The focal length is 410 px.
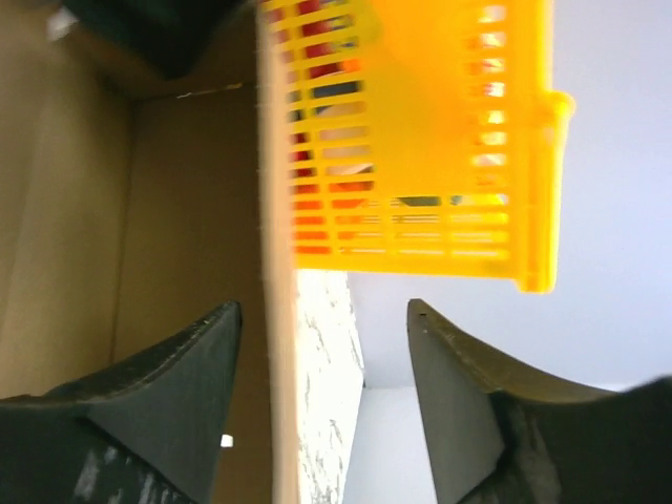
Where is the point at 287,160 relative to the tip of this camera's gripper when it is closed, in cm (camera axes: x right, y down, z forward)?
(-1.9, -6.5, 5.1)

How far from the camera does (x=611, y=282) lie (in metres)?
0.626

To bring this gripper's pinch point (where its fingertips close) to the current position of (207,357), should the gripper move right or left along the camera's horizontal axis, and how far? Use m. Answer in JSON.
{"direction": "left", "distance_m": 0.030}

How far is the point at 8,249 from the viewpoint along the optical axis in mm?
155

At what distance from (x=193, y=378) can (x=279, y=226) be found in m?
0.082

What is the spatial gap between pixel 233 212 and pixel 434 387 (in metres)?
0.138

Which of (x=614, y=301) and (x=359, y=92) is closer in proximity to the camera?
(x=359, y=92)

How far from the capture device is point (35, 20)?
0.174m

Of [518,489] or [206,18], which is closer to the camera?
[518,489]

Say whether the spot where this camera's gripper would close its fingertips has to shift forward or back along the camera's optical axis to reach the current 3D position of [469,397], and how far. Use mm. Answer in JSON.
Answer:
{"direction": "back", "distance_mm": 67}

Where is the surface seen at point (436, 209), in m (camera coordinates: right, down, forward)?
(0.077, -0.035, 0.324)

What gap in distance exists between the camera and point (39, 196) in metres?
0.169

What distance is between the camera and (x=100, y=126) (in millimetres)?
204

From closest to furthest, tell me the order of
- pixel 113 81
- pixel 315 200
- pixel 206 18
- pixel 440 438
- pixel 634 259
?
1. pixel 440 438
2. pixel 206 18
3. pixel 113 81
4. pixel 315 200
5. pixel 634 259

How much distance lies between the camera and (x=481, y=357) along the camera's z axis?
0.090m

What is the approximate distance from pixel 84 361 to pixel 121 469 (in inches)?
5.39

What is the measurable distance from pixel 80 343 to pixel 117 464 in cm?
13.7

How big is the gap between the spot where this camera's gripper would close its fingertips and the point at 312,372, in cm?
36.4

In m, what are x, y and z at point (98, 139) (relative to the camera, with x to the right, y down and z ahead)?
(-0.119, -0.057, 0.202)

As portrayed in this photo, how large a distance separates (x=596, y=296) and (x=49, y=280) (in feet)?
2.326

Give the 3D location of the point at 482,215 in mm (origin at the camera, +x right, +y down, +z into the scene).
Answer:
(114, -30, 326)

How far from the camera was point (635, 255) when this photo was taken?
0.601 meters

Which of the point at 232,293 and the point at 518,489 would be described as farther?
the point at 232,293

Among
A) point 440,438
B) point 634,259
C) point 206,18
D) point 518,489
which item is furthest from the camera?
point 634,259

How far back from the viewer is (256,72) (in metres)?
0.204

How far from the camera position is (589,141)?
555mm

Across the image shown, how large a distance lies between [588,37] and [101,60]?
55.6 cm
